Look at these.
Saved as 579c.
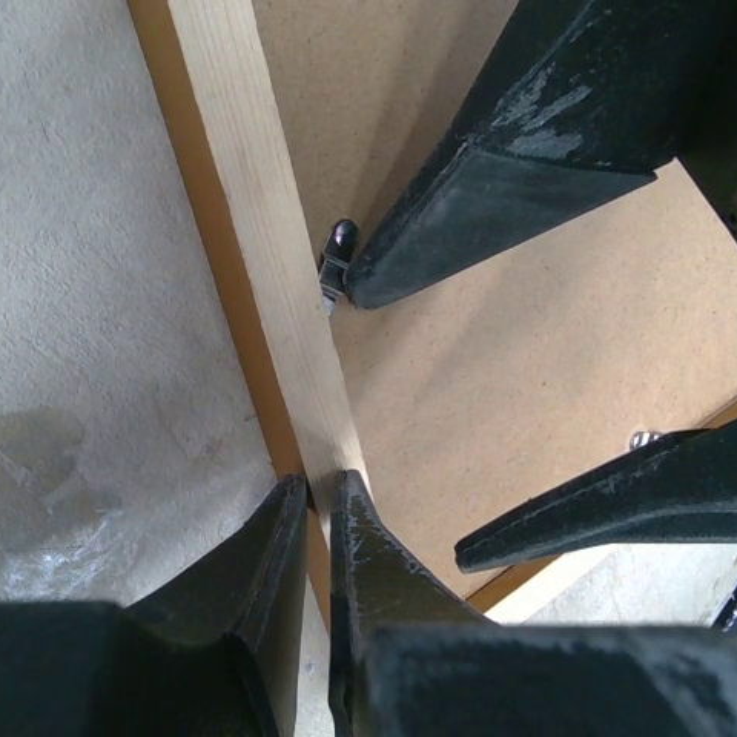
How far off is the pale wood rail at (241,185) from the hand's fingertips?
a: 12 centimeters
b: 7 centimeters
b: 7 centimeters

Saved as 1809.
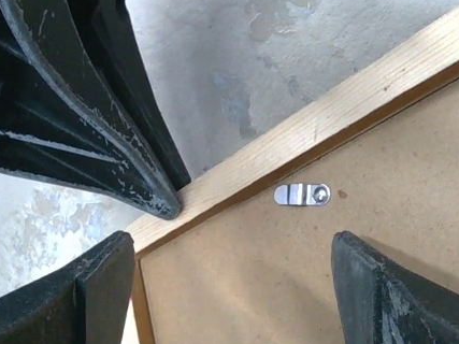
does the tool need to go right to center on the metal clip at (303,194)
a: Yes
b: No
a: Yes

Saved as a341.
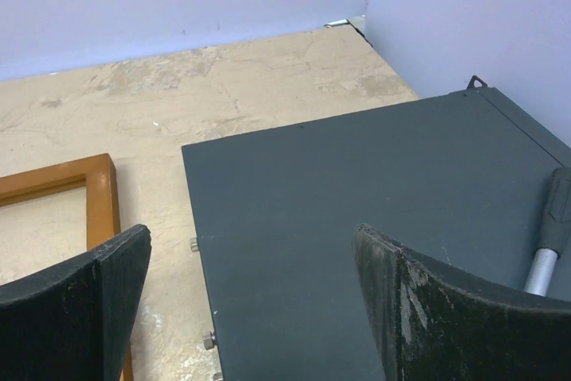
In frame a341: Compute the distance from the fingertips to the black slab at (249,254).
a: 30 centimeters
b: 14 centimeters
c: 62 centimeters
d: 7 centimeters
d: 7 centimeters

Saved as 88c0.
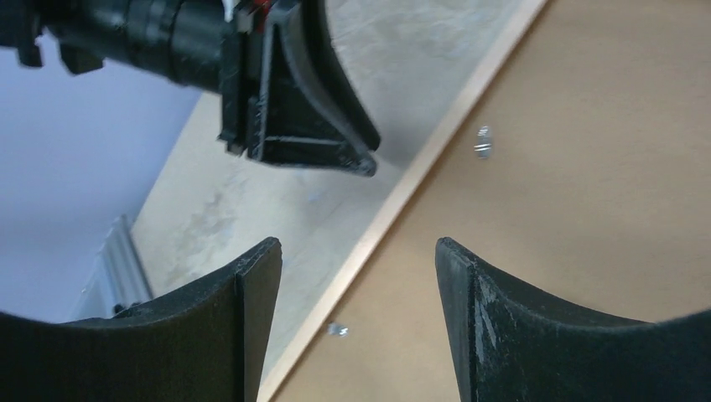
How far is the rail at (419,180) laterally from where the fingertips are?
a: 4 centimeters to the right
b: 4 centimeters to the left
a: 4 centimeters to the right

